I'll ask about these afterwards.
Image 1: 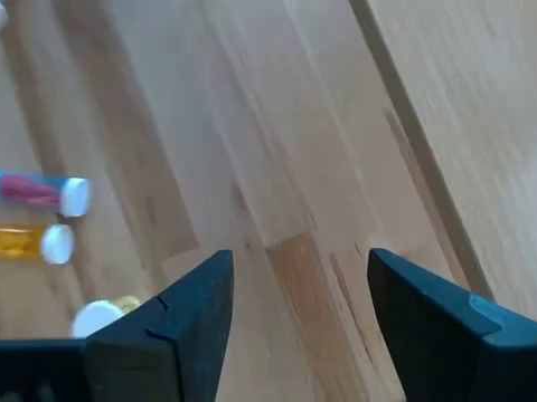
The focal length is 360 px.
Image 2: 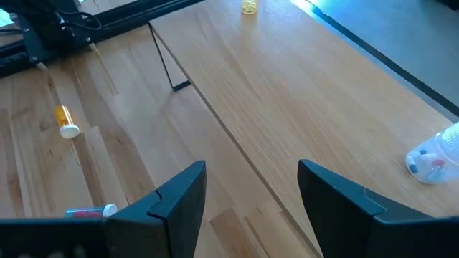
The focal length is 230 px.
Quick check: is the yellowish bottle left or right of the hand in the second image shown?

left

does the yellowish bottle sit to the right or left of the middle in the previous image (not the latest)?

left

